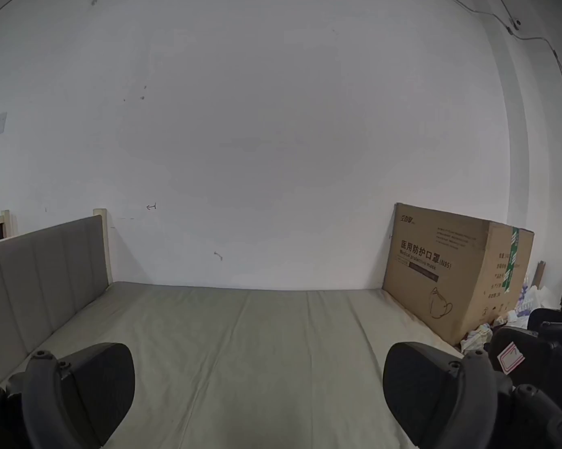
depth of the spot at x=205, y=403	404 mm.
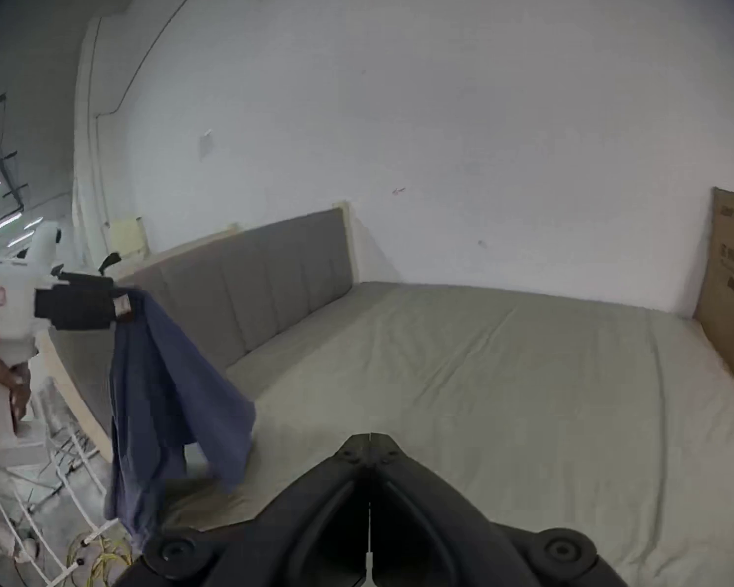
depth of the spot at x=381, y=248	1217 mm.
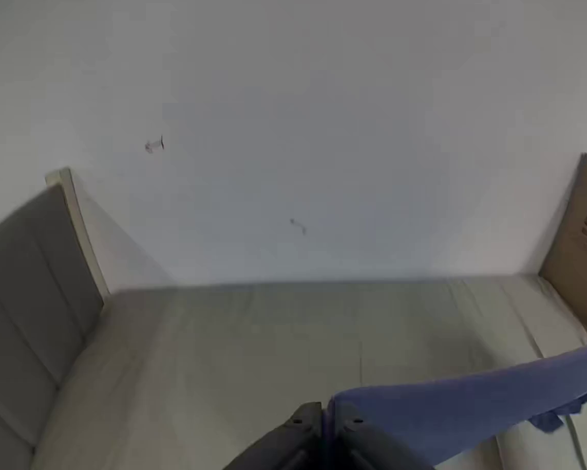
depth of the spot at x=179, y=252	752 mm.
